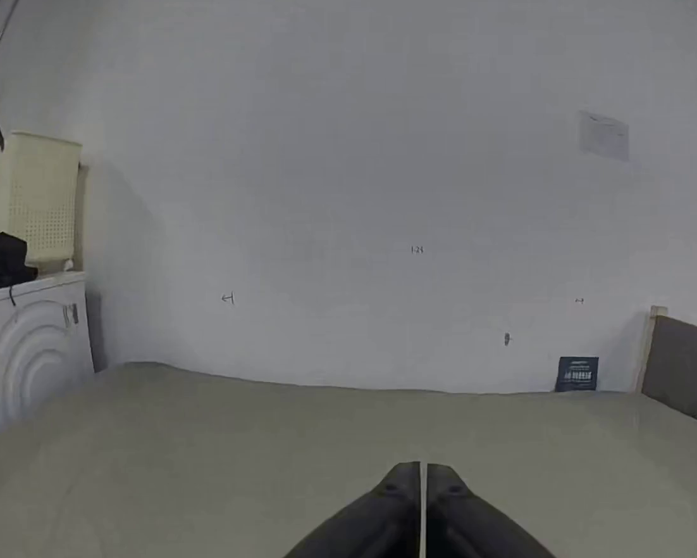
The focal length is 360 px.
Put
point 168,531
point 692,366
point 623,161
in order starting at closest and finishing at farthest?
point 168,531, point 692,366, point 623,161

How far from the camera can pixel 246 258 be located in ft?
3.943

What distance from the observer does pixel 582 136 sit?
3.406 feet

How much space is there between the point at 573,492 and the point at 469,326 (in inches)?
26.41

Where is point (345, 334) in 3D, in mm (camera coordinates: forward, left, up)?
(1181, 12, -183)

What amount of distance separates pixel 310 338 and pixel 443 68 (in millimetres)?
1025

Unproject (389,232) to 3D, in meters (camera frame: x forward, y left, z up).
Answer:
(1.144, -0.128, 0.149)

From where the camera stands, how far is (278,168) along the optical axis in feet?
3.827

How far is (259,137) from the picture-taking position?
1166 millimetres

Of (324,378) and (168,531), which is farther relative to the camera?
(324,378)

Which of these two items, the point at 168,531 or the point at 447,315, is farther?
the point at 447,315

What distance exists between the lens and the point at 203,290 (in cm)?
122.9

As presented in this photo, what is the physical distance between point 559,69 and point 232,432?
5.118ft

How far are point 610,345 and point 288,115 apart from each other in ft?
4.697

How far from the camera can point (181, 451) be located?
2.278 feet

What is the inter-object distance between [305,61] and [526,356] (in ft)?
4.258

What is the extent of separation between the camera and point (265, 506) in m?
0.543

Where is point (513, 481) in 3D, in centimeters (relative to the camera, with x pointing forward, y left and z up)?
(59.3, -32.0, -41.1)

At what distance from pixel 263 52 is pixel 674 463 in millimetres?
1765

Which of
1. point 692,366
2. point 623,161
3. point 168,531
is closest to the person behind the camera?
point 168,531

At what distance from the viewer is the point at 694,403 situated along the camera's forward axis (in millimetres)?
677

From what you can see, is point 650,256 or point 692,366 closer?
point 692,366

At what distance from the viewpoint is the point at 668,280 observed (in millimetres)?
1025
